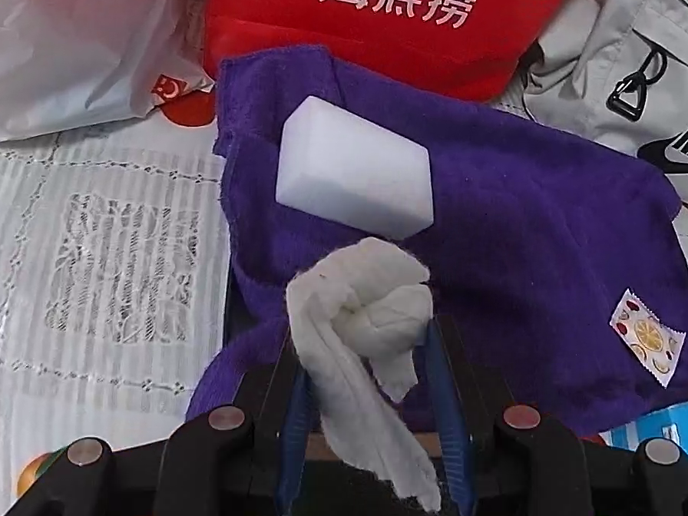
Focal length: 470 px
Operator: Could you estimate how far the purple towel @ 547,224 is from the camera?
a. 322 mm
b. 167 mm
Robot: a.
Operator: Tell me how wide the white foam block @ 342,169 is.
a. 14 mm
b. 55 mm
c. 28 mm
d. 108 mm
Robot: b.
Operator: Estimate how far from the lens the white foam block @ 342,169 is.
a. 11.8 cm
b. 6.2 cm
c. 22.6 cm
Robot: c.
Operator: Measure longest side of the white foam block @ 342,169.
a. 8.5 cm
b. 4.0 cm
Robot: a.
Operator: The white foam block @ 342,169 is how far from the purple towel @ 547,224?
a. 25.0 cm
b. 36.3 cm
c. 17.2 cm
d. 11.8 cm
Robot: c.
